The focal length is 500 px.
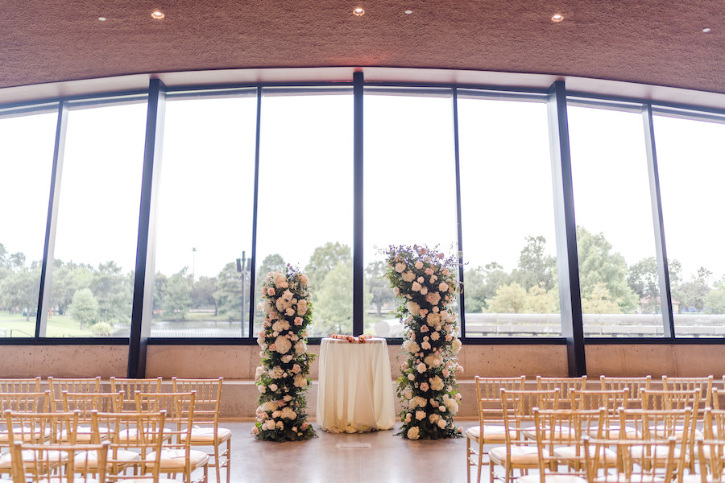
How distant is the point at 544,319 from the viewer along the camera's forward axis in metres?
7.28

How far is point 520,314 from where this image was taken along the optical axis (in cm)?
727

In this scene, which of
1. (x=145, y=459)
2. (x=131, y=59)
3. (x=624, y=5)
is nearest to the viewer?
(x=145, y=459)

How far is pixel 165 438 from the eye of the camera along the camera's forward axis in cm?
338

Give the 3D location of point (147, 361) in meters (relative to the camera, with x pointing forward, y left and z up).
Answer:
(7.00, 3.01, -1.68)

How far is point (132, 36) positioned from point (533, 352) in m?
6.71

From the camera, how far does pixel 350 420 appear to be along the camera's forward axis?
17.5 feet

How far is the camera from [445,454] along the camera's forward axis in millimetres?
4617

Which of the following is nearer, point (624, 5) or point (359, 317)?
point (624, 5)

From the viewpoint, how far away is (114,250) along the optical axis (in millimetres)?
7270

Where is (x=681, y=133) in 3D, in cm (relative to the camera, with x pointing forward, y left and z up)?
(797, -508, 172)

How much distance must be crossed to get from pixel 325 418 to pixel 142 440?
115 inches

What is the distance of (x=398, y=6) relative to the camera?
555 centimetres

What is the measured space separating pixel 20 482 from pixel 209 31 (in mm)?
5392

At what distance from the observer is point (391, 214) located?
7.37 m

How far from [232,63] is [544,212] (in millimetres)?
4993

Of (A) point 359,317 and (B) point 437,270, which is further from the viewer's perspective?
(A) point 359,317

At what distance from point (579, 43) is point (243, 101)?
4.74 meters

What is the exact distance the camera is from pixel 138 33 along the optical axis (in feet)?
19.6

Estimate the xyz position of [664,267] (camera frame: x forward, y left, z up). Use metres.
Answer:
(7.43, -4.47, -0.39)

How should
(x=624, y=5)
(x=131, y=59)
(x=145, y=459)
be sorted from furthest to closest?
(x=131, y=59) → (x=624, y=5) → (x=145, y=459)

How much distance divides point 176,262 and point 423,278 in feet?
12.6

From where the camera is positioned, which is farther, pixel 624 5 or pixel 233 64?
pixel 233 64
